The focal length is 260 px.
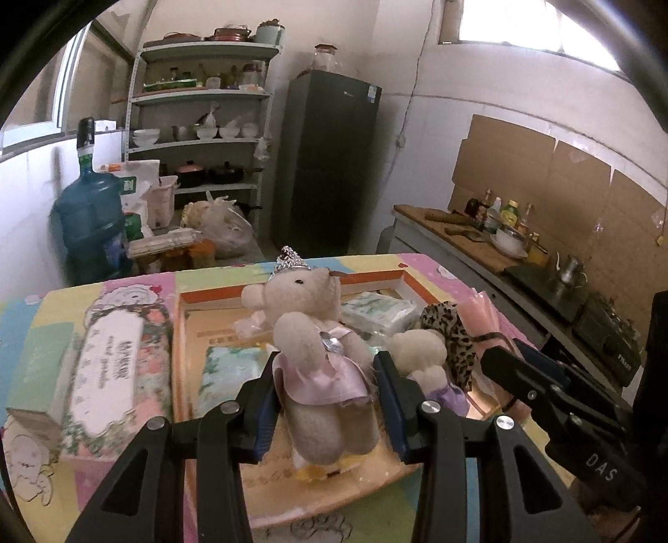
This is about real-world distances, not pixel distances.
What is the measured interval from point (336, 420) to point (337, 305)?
2.52 inches

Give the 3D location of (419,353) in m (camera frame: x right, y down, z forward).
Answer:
(0.072, 0.050, 0.197)

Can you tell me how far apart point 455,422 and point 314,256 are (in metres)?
2.065

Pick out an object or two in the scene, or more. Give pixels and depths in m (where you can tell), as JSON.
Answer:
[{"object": "orange-rimmed shallow box", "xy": [184, 334], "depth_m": 0.224}, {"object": "floral tissue pack", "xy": [117, 368], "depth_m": 0.123}, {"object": "leopard-print cloth", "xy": [451, 338], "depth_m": 0.223}, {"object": "cream teddy bear", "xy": [317, 334], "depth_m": 0.105}, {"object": "smaller plush bear", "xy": [418, 351], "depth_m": 0.198}, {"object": "cartoon-print cloth", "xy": [63, 301]}]

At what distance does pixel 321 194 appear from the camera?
70.32 inches

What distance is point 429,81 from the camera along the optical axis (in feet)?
4.082

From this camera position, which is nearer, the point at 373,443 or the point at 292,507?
the point at 373,443

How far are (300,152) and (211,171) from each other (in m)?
0.661

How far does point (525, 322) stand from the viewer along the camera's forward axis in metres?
0.664

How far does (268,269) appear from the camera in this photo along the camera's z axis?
1.216 feet

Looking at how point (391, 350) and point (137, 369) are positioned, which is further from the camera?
point (391, 350)

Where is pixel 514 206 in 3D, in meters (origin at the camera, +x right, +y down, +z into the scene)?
(0.928, -0.432, 1.009)

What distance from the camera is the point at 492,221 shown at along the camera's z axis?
1105 mm

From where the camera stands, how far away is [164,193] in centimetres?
98.2

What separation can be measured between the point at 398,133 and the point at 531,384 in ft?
6.659

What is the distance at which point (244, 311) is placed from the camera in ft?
0.908

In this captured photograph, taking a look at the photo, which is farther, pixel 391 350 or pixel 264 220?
pixel 264 220

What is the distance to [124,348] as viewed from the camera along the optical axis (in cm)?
13.6
